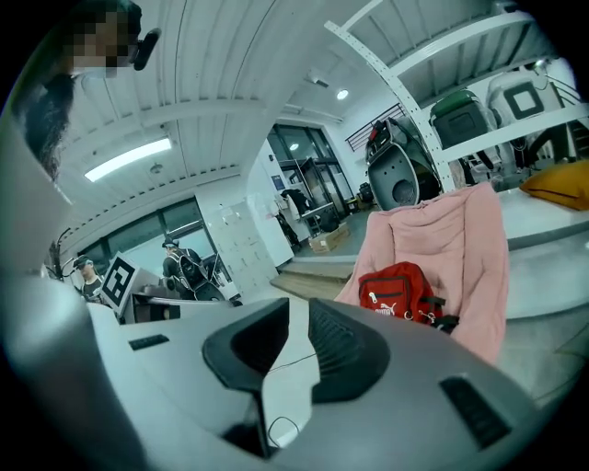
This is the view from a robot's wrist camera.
1. what is distance of the backpack located at (400, 292) to the camera
I need it in m.
0.44 meters or so.
2. distance camera the point at (192, 217)
I need it in m.
It's 2.93 meters away.
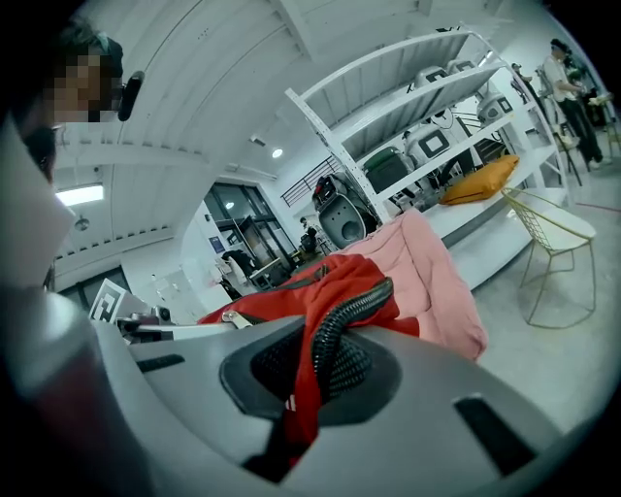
3. what is distance of the pink seat located at (427, 272) to the camera
I need it in m.
0.58 meters or so.
4. distance camera the point at (219, 187)
I need it in m.
It's 4.78 meters away.
